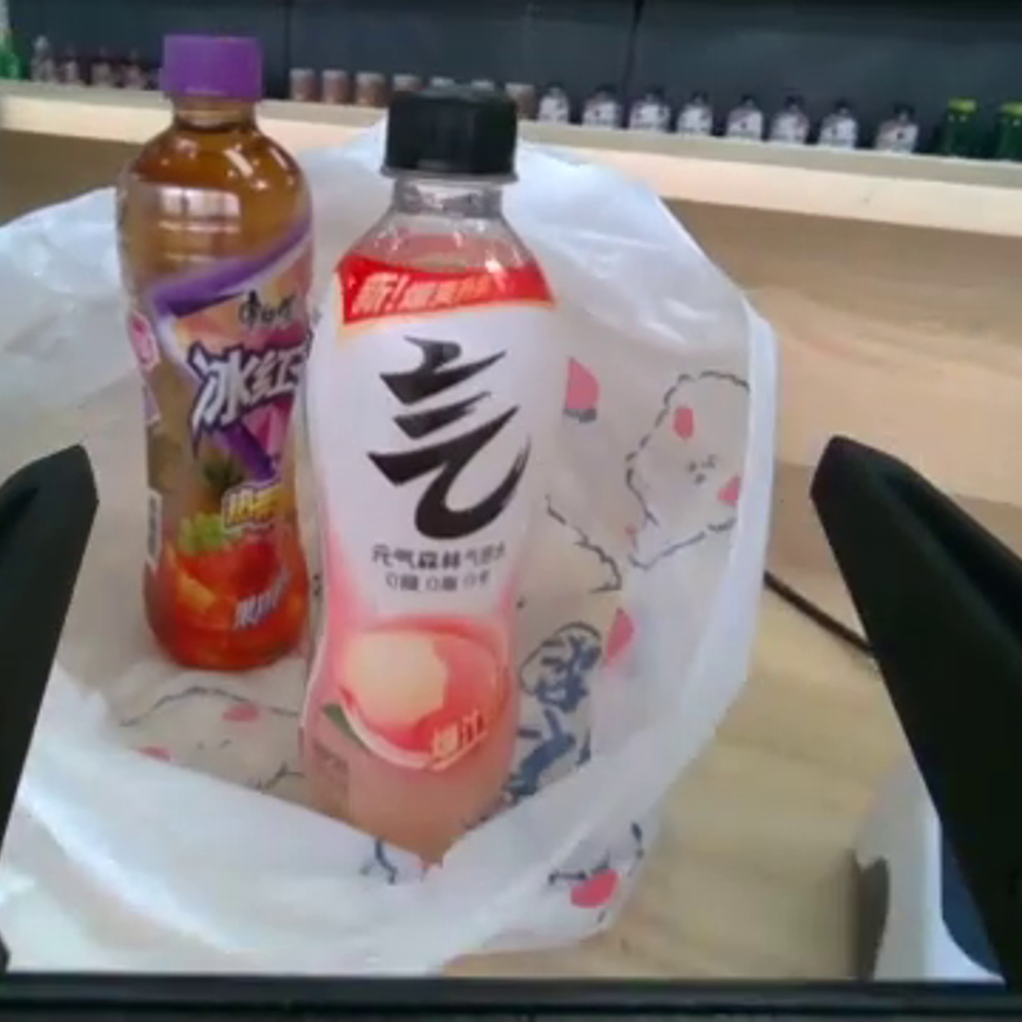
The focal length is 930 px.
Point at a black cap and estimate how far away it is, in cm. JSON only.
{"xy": [449, 132], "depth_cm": 21.0}
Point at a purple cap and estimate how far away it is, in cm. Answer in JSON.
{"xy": [211, 61], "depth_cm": 28.5}
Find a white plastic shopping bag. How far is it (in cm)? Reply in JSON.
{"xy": [174, 867], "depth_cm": 24.1}
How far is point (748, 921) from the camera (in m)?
0.280
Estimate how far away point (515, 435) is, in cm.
22.2
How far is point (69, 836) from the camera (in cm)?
23.7
